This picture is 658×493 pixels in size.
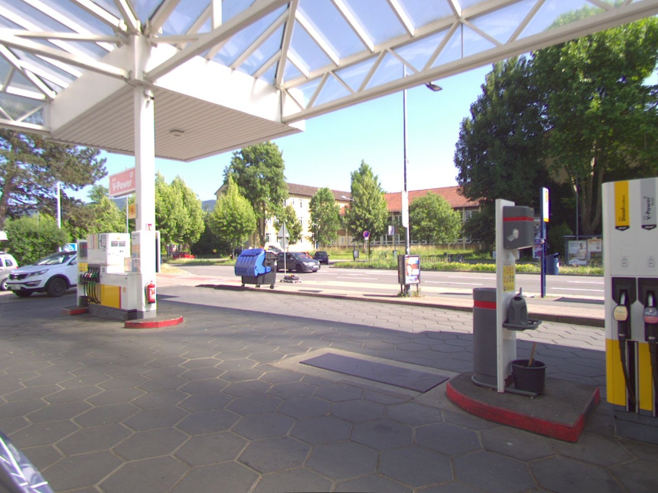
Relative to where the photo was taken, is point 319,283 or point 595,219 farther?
point 595,219

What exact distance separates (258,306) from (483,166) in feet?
108

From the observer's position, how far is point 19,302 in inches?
551

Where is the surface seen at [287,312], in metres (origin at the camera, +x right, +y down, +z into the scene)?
(-1.01, 1.56, 9.97)

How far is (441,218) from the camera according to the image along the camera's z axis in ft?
189

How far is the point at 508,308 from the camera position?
34.7 feet

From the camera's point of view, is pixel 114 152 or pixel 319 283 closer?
pixel 114 152

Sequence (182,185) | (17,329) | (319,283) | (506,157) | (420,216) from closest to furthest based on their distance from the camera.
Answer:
1. (17,329)
2. (319,283)
3. (506,157)
4. (182,185)
5. (420,216)

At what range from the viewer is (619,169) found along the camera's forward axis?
34.8m

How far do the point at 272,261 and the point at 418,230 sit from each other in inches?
1739

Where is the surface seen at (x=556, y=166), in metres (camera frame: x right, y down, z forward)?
(19.72, -6.78, 35.41)

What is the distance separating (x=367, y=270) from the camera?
103 ft

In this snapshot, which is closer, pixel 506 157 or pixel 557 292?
pixel 557 292

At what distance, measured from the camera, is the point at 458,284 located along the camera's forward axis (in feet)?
66.8

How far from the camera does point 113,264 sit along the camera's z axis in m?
9.66

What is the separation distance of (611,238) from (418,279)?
1009 cm

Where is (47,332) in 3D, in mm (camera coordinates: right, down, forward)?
(-5455, 1639, 8006)

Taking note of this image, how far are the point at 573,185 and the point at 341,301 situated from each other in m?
35.3

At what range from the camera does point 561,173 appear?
43.3m

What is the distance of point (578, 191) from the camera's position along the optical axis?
1667 inches

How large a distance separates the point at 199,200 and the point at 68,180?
79.5ft

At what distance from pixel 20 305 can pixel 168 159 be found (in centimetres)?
671

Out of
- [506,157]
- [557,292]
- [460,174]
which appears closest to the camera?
[557,292]
